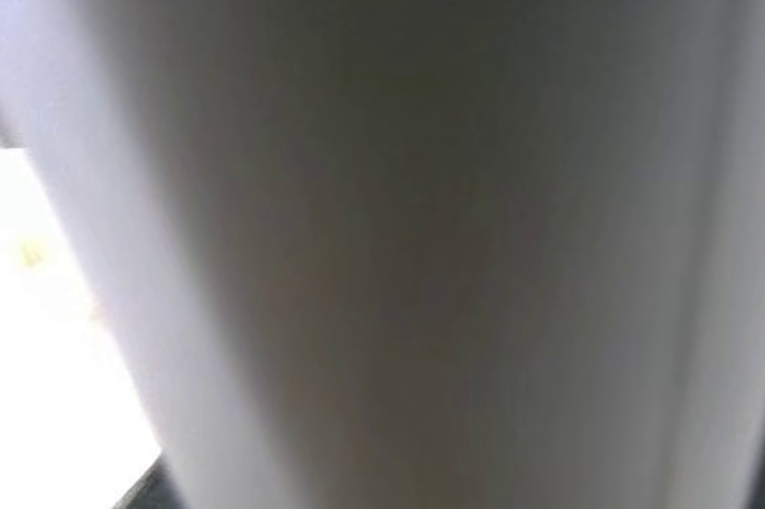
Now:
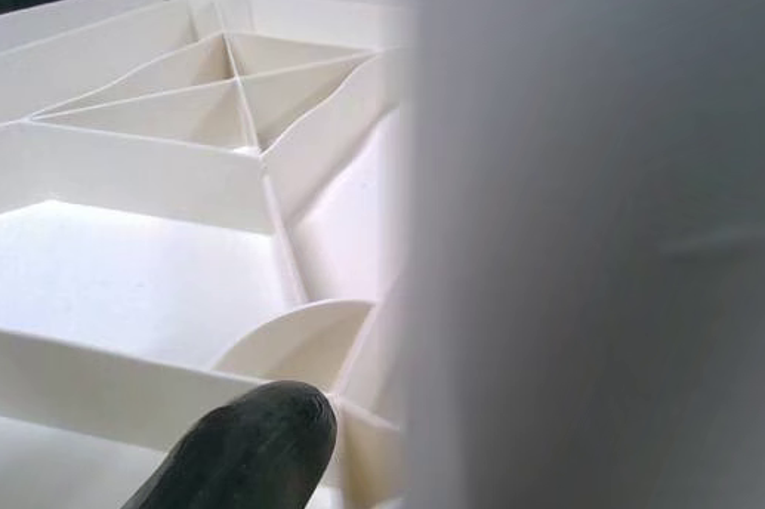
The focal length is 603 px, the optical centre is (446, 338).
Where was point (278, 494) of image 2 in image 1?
on the gripper
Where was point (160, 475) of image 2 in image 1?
on the gripper
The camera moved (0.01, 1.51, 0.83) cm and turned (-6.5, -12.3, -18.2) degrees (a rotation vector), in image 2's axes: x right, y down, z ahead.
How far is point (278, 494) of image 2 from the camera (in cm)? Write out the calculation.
In image 1: it moves with the camera, so can't triangulate
Estimated depth ~ 7.5 cm
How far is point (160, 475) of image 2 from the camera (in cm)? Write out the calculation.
In image 1: it moves with the camera, so can't triangulate
Estimated depth ~ 6.8 cm
